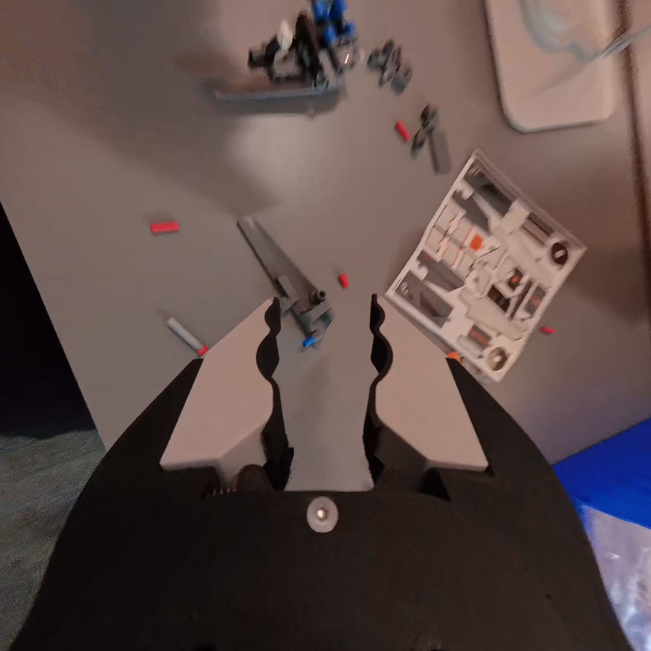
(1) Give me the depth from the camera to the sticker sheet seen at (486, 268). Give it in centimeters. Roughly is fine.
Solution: ~25 cm
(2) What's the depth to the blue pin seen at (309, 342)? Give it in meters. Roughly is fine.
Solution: ~0.20 m
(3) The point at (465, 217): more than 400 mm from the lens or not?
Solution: No
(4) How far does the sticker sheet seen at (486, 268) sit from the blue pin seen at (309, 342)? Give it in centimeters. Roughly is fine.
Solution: ~18 cm
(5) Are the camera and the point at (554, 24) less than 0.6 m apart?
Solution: Yes
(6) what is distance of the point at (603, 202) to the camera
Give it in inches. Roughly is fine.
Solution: ~12 in
